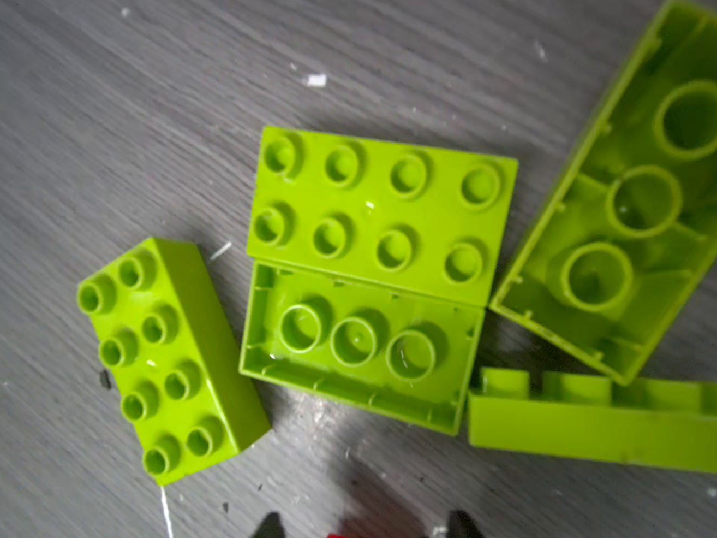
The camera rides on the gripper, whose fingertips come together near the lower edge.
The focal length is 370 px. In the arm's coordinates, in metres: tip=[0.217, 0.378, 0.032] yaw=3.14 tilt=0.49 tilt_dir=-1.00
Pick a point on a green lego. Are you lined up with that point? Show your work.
Green lego: pixel (694, 427)
Where the gripper would land: (383, 489)
Gap right in the image ≈ 0.065 m
Gap up in the image ≈ 0.033 m
Image right, in the arm's axes = (cos(yaw), sin(yaw)) = (cos(3.14), sin(3.14)) = (-1.000, 0.002)
Image up, in the arm's axes = (-sin(yaw), cos(yaw)) = (-0.002, -1.000)
Move = gap right · image right + gap up · image up = 0.065 · (-1.000, 0.002) + 0.033 · (-0.002, -1.000) = (-0.065, -0.033) m
Target = tip + move = (0.217, 0.378) + (-0.065, -0.033) = (0.152, 0.345) m
Length of the move = √((-0.065)² + (-0.033)²) = 0.073 m
Lined up (within 0.02 m)? 0.073 ≥ 0.02, so no
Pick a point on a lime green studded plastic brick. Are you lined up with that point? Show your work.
Lime green studded plastic brick: pixel (148, 301)
Where the gripper would land: (383, 489)
Gap right in the image ≈ -0.065 m
Gap up in the image ≈ 0.054 m
Image right, in the arm's axes = (cos(yaw), sin(yaw)) = (cos(3.14), sin(3.14)) = (-1.000, 0.002)
Image up, in the arm's axes = (-sin(yaw), cos(yaw)) = (-0.002, -1.000)
Move = gap right · image right + gap up · image up = -0.065 · (-1.000, 0.002) + 0.054 · (-0.002, -1.000) = (0.065, -0.054) m
Target = tip + move = (0.217, 0.378) + (0.065, -0.054) = (0.282, 0.324) m
Length of the move = √(0.065² + (-0.054)²) = 0.085 m
Lined up (within 0.02 m)? 0.085 ≥ 0.02, so no
